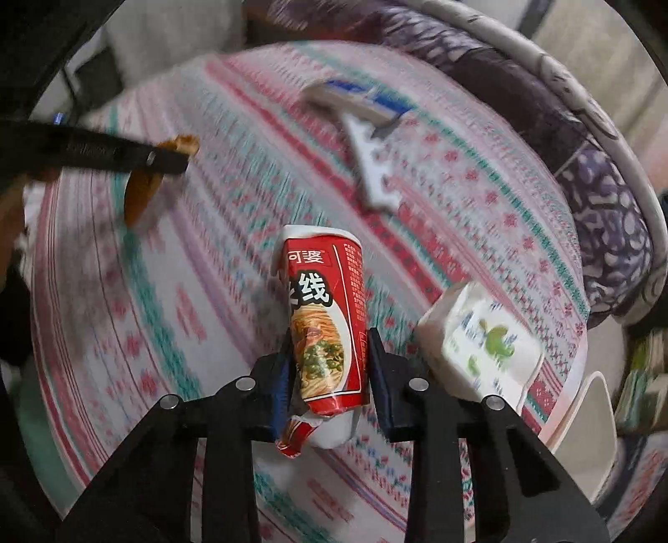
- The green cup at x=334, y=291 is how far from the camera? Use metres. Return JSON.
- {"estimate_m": null}
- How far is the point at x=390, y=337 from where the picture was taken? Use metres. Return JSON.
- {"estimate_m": 0.153}
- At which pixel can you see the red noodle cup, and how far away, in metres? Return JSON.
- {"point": [326, 318], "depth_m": 0.100}
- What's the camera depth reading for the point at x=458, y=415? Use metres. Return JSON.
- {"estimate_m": 0.061}
